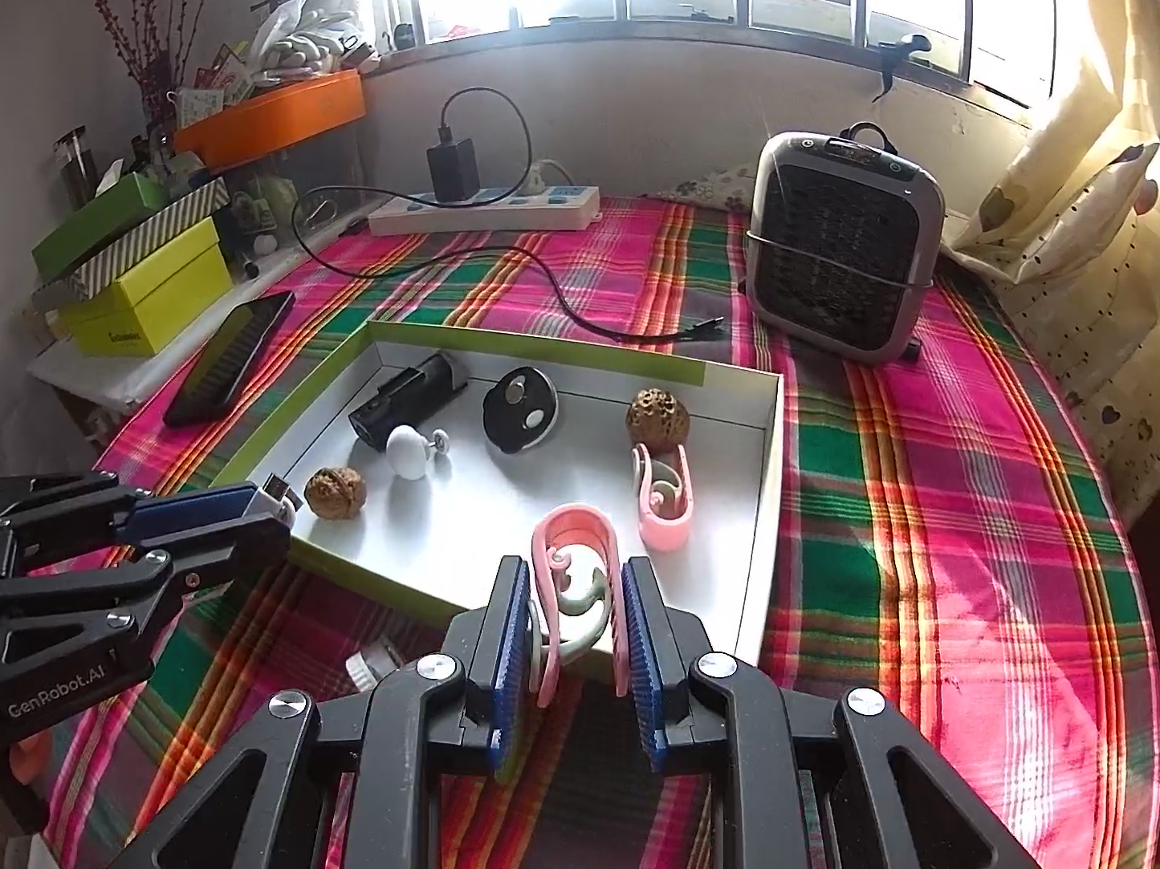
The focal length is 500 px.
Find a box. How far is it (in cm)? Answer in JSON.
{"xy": [192, 287], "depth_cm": 41.4}
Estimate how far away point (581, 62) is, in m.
0.45
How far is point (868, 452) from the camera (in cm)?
22.5
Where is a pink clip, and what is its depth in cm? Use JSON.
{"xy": [664, 501], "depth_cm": 20.0}
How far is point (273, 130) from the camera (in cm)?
41.3
